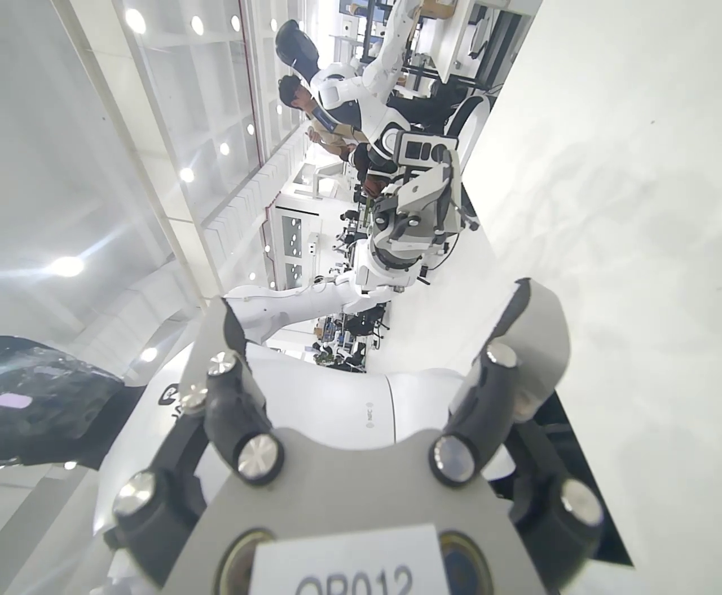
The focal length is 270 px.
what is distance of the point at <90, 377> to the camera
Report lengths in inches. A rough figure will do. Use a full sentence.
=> From where the picture was taken, the point at <90, 377> is about 16 in away.
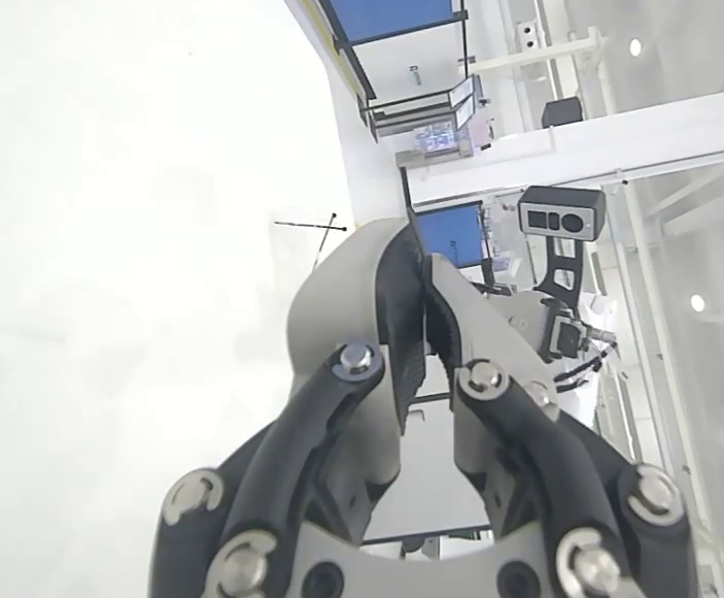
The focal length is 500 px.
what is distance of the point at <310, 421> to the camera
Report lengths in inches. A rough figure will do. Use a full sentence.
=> From where the picture was taken, the point at <310, 421> is about 3 in away.
